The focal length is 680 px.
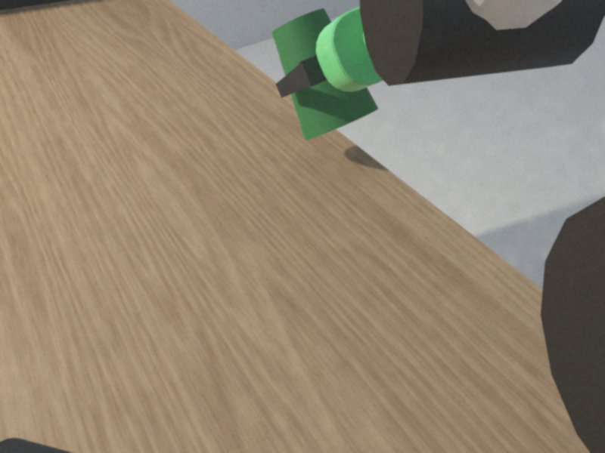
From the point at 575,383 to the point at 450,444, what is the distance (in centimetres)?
18.8

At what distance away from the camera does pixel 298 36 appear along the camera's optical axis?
60.2 centimetres

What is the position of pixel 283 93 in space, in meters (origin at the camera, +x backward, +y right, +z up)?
(-0.601, -0.016, 0.118)

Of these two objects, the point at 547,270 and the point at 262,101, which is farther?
the point at 262,101

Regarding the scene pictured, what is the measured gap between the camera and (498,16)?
1.029ft

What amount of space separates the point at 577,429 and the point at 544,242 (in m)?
1.80

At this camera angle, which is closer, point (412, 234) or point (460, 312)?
point (460, 312)

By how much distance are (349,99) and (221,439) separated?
13.10 inches

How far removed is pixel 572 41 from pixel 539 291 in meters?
0.21

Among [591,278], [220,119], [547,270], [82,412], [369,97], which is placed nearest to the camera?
[591,278]

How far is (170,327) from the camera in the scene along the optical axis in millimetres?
470

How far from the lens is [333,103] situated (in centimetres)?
60.5

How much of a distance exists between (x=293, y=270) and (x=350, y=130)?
203.9cm

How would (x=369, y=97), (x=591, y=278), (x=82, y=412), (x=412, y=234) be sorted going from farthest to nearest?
1. (x=369, y=97)
2. (x=412, y=234)
3. (x=82, y=412)
4. (x=591, y=278)

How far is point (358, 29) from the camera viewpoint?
466 mm

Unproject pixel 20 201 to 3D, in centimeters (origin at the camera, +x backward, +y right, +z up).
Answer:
(-60.6, -25.4, 2.2)

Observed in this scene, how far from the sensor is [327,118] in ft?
1.99

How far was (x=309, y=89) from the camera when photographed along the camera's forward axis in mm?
608

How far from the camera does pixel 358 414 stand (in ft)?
1.33

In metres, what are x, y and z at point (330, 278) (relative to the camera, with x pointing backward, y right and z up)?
(-0.512, 0.022, -0.040)

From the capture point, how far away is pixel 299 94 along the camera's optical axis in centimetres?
61.7

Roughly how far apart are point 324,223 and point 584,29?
0.926 ft
